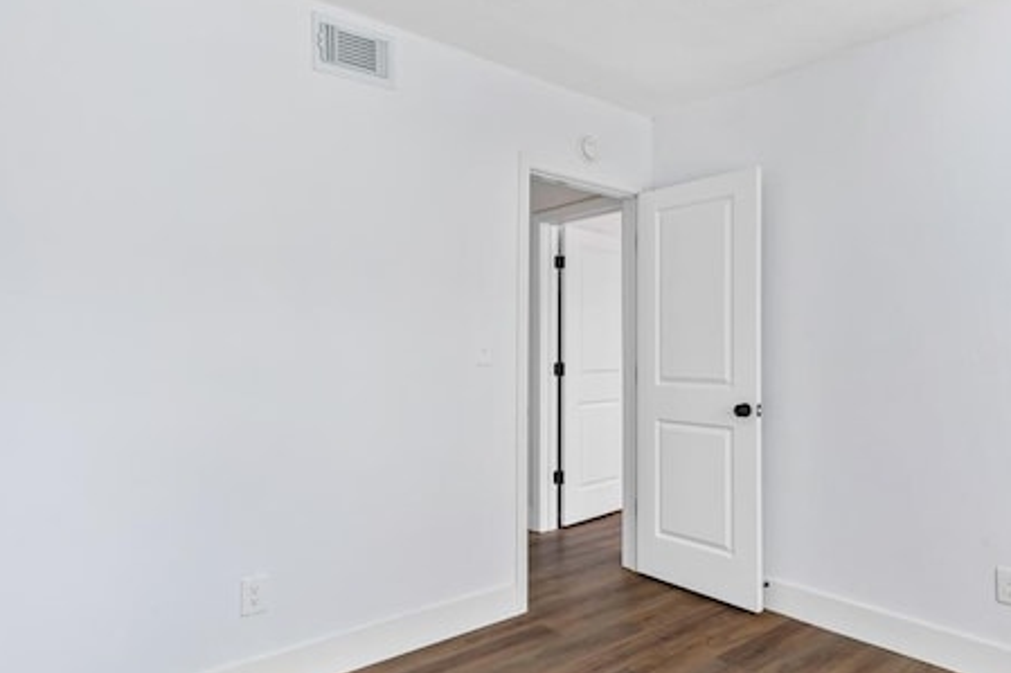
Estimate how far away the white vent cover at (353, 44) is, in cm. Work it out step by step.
Opposite edges: (312, 38), (392, 64)
Physical size ≈ 33.2 cm
Apparent size = √((392 - 312)² + (64 - 38)²) = 84 px
Focal length ≈ 670 px
Distance = focal length · physical size / apparent size = 670 · 33.2 / 84 = 264.8 cm
